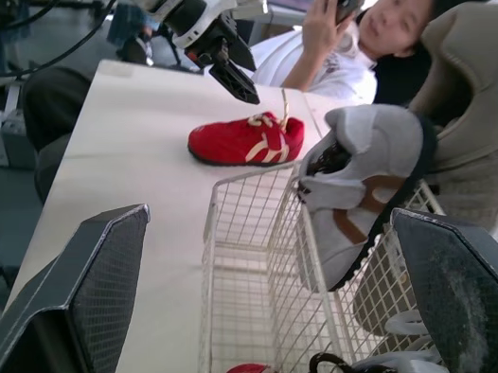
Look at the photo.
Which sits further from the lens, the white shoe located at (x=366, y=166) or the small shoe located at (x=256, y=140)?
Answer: The small shoe is the more distant one.
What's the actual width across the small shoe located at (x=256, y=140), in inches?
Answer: About 2.5 in, judging by the image.
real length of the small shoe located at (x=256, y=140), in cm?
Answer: I'd guess 16.6 cm.
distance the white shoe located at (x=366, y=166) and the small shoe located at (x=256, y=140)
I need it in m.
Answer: Looks like 0.286 m.
